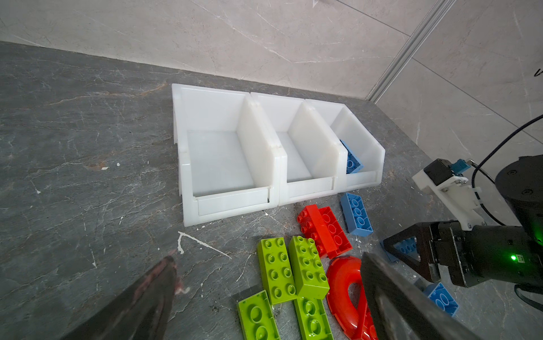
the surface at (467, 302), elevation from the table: 0 centimetres.
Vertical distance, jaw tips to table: 14 centimetres.
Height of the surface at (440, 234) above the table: 9 centimetres.
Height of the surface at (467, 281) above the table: 9 centimetres.
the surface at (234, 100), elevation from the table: 7 centimetres.
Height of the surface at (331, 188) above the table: 4 centimetres.
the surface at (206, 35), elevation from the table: 7 centimetres.
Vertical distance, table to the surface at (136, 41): 3 centimetres.
